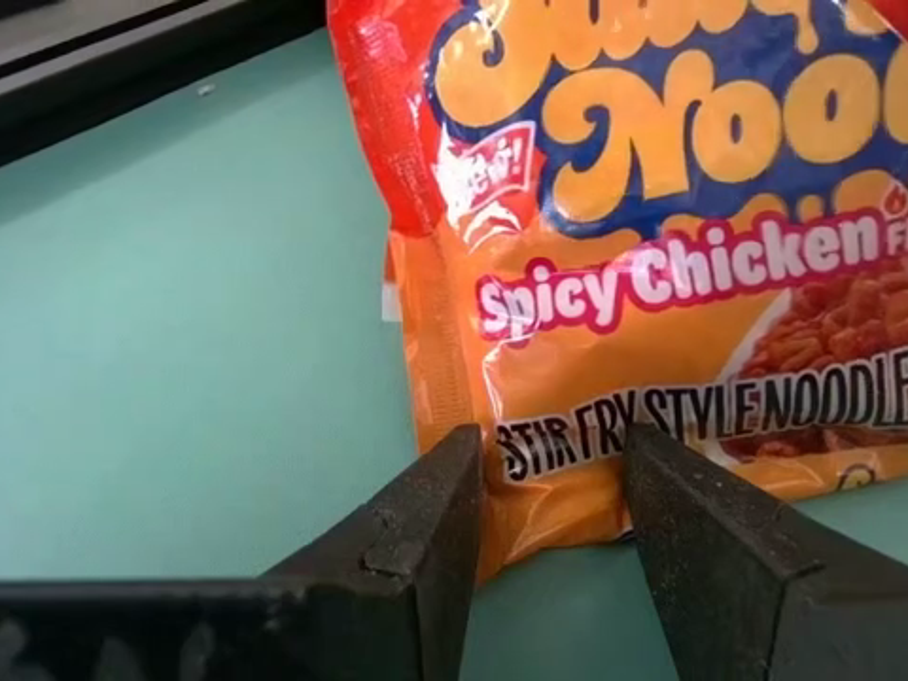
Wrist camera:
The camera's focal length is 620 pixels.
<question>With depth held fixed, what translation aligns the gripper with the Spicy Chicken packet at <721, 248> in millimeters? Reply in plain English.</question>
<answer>Go 30 millimeters to the right and 34 millimeters up.</answer>
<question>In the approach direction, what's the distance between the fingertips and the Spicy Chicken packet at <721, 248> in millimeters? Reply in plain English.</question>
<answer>Roughly 13 millimeters.</answer>
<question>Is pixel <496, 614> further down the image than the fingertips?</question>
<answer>Yes.</answer>
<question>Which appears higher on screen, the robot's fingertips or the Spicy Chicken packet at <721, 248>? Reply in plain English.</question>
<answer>The Spicy Chicken packet at <721, 248> is higher in the photo.</answer>
